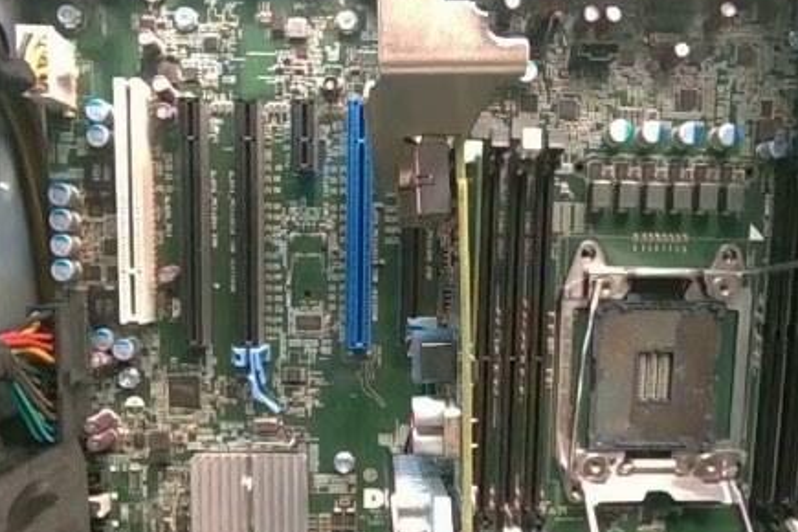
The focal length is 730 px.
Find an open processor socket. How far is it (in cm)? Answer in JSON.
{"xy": [657, 375], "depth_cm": 28.4}
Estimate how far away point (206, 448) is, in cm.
28.0
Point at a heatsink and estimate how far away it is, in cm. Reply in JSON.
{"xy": [248, 507], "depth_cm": 27.9}
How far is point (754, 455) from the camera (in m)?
0.290
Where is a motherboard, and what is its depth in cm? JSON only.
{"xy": [281, 279], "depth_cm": 27.4}
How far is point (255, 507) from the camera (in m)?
0.279
